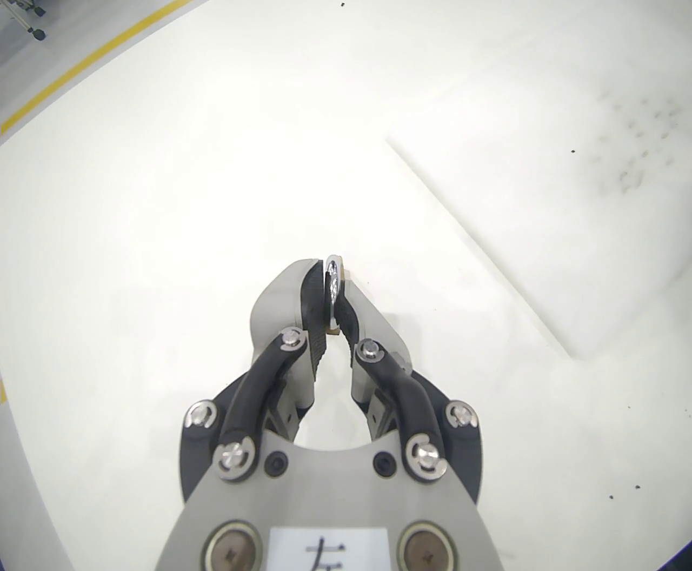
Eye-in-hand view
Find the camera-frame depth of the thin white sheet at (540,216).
About 169mm.
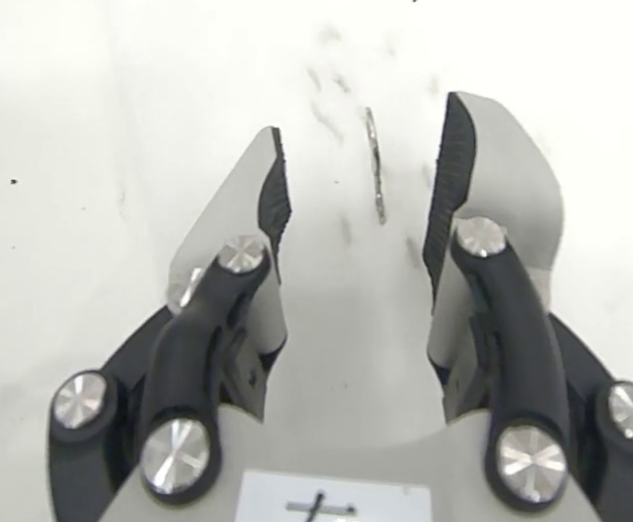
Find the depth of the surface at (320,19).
About 153mm.
